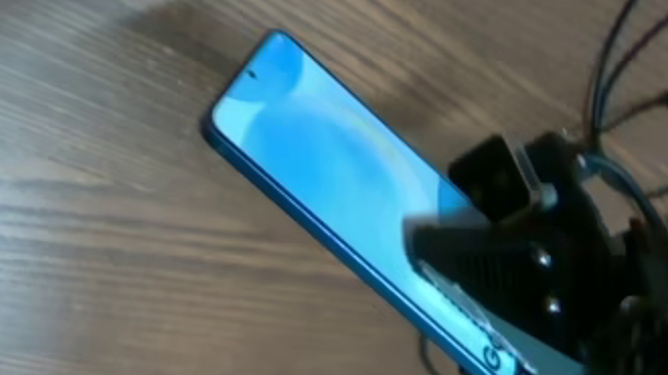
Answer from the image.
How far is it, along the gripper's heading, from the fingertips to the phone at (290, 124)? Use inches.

6.0 in

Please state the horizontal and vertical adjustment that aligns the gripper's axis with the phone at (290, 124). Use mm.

18 mm to the right, 46 mm down

